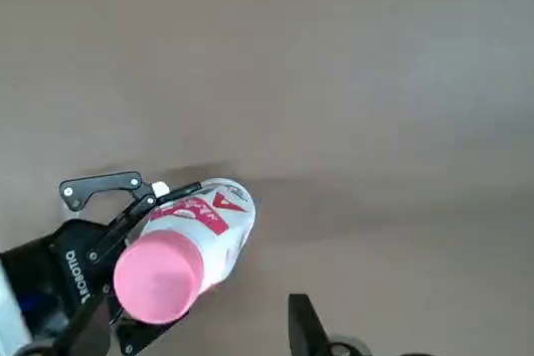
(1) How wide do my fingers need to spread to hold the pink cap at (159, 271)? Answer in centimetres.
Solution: 4.0 centimetres
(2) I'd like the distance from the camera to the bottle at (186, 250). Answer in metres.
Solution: 0.170 metres
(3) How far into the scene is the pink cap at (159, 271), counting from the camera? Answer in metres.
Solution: 0.166 metres
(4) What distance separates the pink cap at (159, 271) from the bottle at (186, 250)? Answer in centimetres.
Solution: 1.4 centimetres
